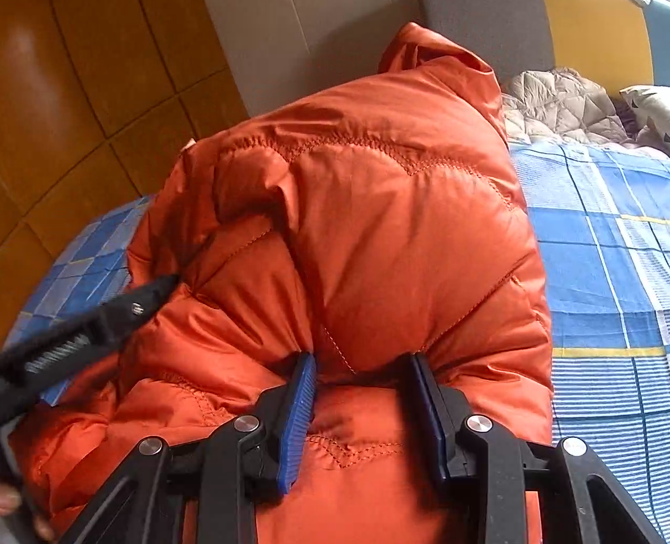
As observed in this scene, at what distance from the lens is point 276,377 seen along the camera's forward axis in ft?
0.38

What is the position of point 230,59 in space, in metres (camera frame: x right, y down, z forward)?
(-0.531, -1.041, 1.306)

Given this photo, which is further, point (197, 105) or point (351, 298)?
point (197, 105)

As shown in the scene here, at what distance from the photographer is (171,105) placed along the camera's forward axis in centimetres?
108.1

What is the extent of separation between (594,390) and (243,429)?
205 millimetres

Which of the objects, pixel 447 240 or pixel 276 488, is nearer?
pixel 276 488

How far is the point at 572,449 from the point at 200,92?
1566 millimetres

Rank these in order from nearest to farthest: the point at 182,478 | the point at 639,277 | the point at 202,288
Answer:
the point at 182,478 → the point at 202,288 → the point at 639,277

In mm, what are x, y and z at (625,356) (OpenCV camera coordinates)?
(199, 57, 154)

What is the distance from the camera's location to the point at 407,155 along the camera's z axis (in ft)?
0.36

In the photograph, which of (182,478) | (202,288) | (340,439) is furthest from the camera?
(202,288)

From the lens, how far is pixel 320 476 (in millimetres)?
81

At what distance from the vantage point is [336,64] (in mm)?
1207

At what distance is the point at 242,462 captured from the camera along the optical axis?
6.6 cm

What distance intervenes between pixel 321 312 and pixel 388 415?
4.1cm

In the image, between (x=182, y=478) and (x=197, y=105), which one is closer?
(x=182, y=478)

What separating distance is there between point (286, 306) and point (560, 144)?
454mm

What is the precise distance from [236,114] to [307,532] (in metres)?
1.69

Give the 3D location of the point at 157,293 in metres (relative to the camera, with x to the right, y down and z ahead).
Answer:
(-0.080, 0.009, 0.132)

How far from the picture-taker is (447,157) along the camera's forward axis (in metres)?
0.11

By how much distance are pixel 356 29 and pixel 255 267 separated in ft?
4.53

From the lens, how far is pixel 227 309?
11.2 cm

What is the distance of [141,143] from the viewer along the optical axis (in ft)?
3.25
